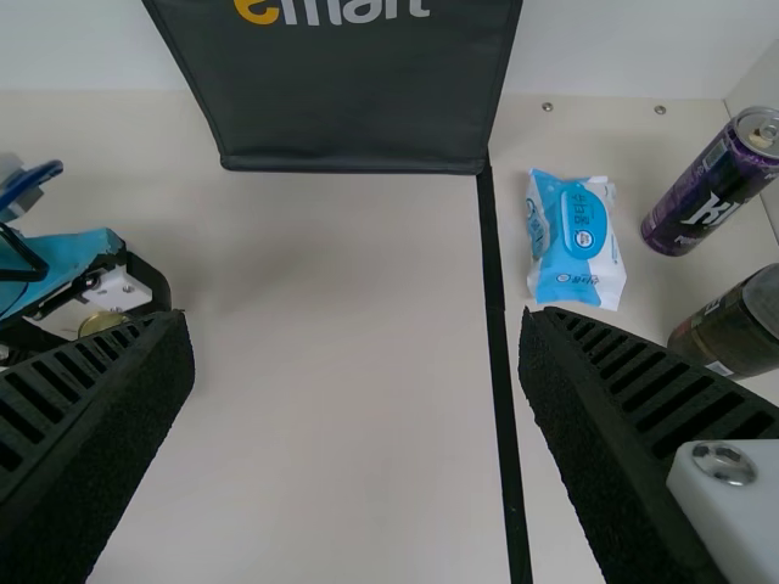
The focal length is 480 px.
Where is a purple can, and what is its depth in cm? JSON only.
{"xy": [737, 164], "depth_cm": 38.4}
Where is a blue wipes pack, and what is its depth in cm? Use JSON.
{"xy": [577, 264], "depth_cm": 43.9}
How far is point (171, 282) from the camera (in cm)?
48.0
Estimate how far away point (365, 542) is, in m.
0.385
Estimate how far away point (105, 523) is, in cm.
7.7
